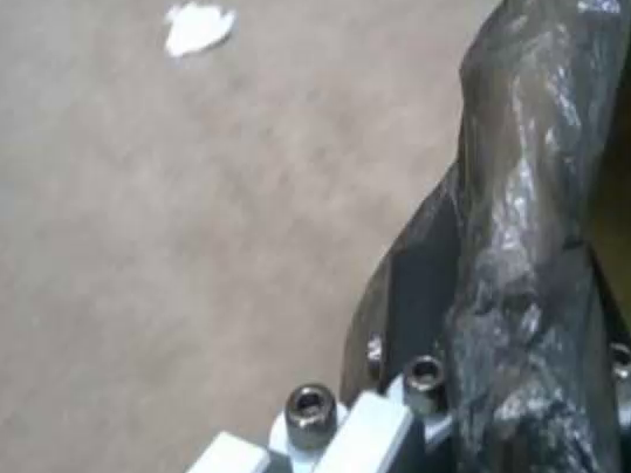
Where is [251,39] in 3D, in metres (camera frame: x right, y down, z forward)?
(-0.079, -0.189, 0.755)

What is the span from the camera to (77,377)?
1.592 feet

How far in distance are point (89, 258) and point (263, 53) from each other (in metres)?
0.300

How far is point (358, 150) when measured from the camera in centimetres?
65.1

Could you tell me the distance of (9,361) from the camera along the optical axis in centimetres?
49.0

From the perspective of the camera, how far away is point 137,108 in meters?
0.669

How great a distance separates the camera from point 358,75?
724 mm

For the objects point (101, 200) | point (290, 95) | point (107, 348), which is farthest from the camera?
point (290, 95)

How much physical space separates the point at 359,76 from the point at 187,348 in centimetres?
35.1

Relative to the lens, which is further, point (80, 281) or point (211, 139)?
point (211, 139)

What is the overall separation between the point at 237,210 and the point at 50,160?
0.189 m

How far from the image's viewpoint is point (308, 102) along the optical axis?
690 mm

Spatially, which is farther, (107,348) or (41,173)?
(41,173)

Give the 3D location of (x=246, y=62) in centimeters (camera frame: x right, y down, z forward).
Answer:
(-8.1, -16.0, 72.7)

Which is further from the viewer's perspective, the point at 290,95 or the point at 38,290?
the point at 290,95

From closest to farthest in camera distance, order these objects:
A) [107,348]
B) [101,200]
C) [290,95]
[107,348], [101,200], [290,95]

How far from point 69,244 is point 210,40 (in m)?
0.283

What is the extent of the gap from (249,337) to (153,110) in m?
0.259

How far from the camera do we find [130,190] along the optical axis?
0.599 metres

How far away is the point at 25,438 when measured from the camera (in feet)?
1.496

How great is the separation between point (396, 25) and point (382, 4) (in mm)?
44

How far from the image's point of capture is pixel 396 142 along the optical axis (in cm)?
66.1

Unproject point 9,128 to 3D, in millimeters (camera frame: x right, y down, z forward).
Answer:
(-309, -83, 641)
